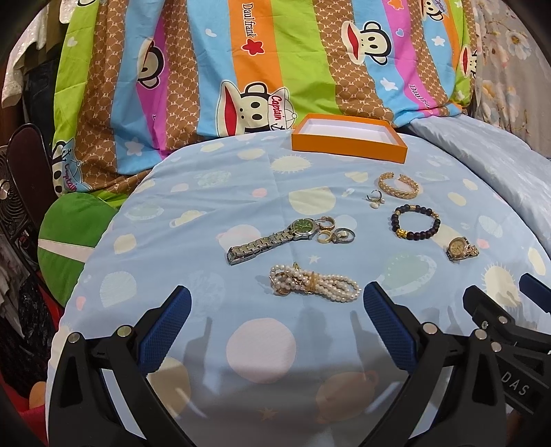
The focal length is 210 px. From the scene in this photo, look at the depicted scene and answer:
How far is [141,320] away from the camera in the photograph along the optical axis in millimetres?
72

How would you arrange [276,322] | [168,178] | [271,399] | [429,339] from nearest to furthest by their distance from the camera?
1. [429,339]
2. [271,399]
3. [276,322]
4. [168,178]

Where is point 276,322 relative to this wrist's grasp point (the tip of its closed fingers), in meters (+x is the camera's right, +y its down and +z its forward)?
(0.001, 0.035, 0.006)

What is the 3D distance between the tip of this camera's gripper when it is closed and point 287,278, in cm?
2.4

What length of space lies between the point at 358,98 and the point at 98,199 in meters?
0.76

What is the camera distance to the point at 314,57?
18.72 inches

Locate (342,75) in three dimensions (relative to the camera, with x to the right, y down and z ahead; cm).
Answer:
(19.7, -43.7, 48.9)

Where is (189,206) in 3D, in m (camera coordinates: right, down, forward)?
(-0.109, -0.021, 0.254)

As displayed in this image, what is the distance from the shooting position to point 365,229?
7.81 inches

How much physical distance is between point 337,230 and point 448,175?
0.898 feet

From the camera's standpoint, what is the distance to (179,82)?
49.6 centimetres

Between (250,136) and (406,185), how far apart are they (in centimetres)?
33.3

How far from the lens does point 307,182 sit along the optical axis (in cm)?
27.4

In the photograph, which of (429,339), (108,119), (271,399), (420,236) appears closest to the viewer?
(429,339)

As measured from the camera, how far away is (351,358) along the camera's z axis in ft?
0.36

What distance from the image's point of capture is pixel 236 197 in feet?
0.85

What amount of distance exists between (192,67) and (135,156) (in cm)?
31.3

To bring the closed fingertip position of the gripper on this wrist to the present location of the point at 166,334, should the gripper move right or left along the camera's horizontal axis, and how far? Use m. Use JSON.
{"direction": "left", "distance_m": 0.049}

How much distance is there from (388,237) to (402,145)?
21.3 cm

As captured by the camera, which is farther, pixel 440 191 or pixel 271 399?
pixel 440 191

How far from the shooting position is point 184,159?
378 millimetres

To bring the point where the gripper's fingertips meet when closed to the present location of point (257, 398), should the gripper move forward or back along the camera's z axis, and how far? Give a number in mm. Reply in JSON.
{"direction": "back", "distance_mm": 35}

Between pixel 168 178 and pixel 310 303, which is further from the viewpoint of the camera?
pixel 168 178

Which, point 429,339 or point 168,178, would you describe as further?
point 168,178

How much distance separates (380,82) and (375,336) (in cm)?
70.3

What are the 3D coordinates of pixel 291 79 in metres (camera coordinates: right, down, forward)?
(0.044, -0.398, 0.488)

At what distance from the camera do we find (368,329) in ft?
0.40
